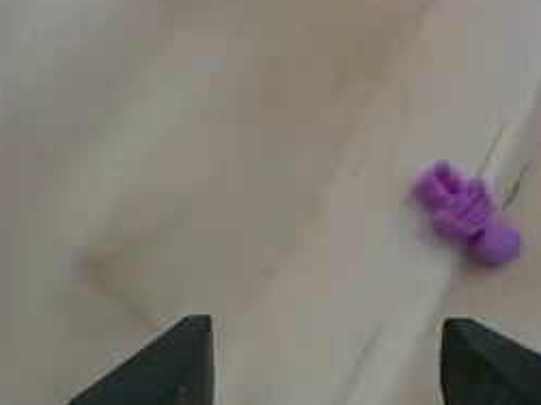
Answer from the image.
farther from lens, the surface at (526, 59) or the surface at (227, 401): the surface at (526, 59)
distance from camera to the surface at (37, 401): 16.5 cm
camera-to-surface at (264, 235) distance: 19.0 cm
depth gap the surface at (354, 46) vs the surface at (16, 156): 3.4 cm
